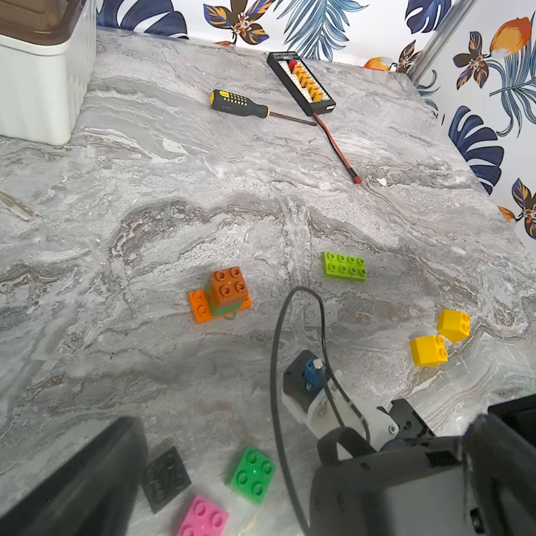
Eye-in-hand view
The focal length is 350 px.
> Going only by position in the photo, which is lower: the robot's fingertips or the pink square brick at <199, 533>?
The pink square brick at <199, 533>
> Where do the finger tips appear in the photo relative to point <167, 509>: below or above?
Above
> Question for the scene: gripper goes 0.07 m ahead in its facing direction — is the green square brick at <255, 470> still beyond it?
Yep
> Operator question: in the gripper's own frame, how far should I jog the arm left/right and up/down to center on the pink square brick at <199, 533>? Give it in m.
0.085 to the left, 0.230 down
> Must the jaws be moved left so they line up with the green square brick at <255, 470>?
Yep
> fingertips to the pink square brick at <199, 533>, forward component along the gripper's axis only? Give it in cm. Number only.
8.4
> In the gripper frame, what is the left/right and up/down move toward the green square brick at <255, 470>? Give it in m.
0.047 to the left, 0.224 down
